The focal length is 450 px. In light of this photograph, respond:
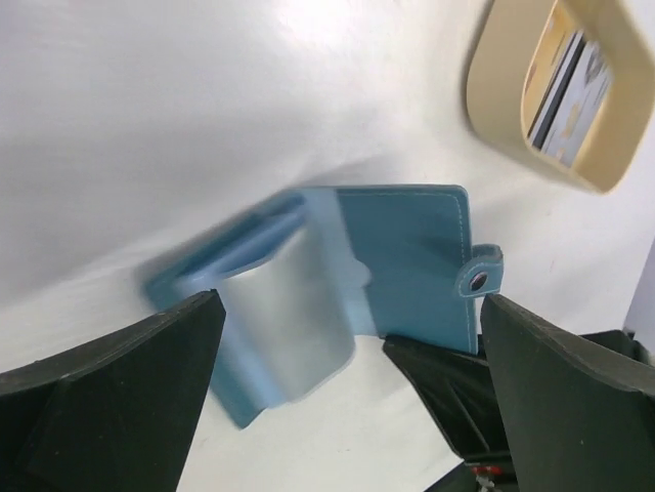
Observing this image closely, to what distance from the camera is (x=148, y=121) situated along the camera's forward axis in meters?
0.167

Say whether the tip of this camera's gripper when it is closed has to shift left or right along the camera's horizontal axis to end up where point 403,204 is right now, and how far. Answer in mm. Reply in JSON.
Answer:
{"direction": "right", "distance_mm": 24}

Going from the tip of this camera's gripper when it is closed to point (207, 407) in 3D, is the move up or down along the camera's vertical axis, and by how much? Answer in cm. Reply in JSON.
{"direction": "down", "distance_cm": 6.4}

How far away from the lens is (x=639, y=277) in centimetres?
61.4

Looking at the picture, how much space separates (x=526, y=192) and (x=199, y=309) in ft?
0.952

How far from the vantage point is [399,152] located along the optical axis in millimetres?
245

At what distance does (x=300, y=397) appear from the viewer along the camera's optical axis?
0.787ft

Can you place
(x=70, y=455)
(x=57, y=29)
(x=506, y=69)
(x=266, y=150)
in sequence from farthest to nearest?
(x=506, y=69)
(x=266, y=150)
(x=57, y=29)
(x=70, y=455)

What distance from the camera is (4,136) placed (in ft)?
0.478

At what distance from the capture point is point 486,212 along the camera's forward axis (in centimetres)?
31.7

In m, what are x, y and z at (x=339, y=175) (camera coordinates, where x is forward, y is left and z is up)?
(0.226, -0.006, 0.036)

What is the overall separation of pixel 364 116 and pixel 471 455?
0.192 meters

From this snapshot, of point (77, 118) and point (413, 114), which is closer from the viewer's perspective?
point (77, 118)

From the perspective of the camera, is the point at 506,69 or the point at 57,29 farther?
the point at 506,69

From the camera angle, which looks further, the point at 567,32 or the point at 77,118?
the point at 567,32

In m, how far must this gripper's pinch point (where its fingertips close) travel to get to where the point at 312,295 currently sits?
0.076

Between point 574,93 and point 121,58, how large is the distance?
0.294 meters

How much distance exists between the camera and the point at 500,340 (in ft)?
0.408

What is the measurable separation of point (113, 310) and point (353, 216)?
107 millimetres

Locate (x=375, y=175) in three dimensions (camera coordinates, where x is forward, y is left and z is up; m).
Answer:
(0.240, -0.026, 0.038)

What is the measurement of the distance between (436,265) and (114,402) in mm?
144

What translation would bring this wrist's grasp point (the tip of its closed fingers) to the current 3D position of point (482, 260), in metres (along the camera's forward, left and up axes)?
(0.031, -0.056, 0.012)

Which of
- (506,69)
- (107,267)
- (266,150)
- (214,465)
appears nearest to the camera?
(107,267)

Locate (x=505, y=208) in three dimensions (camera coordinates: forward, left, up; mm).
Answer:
(329, -136, 29)

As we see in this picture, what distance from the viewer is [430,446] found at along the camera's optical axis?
0.398m

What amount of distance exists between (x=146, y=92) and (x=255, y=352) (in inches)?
4.68

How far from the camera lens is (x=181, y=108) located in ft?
0.564
